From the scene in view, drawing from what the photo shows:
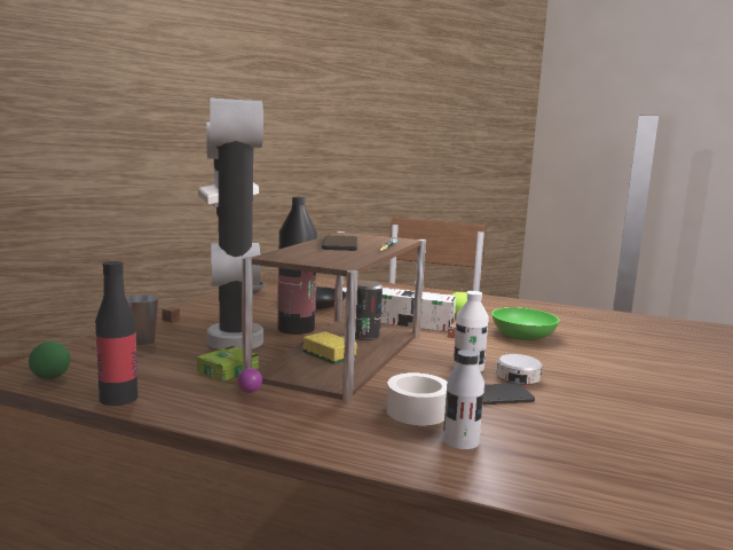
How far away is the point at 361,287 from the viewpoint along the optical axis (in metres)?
1.319

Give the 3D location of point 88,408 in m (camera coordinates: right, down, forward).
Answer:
(-0.446, 0.214, 0.973)

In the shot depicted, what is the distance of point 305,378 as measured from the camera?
3.637ft

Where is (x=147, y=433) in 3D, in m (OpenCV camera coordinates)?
(-0.337, 0.244, 0.931)

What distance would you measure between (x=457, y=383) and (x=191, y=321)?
80.3 cm

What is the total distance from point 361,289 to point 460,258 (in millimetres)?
1385

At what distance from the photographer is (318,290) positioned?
5.638 ft

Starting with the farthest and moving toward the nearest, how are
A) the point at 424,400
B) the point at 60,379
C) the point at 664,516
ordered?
the point at 60,379, the point at 424,400, the point at 664,516

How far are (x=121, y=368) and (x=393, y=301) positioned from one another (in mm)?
697

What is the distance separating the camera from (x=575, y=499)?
77.7 centimetres

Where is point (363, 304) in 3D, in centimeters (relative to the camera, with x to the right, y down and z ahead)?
(-0.6, 6.4, 132.2)

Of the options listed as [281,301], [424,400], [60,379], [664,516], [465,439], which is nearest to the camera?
[664,516]

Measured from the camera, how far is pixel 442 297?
4.903 ft

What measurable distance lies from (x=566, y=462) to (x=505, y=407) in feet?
0.618

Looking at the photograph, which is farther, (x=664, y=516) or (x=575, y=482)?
(x=575, y=482)

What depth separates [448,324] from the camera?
1.463 m

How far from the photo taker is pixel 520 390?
1104 millimetres

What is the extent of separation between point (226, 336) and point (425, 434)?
0.512 metres

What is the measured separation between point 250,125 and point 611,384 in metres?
0.852

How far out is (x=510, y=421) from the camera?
994 mm

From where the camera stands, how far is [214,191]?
1540mm

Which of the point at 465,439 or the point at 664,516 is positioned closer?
the point at 664,516
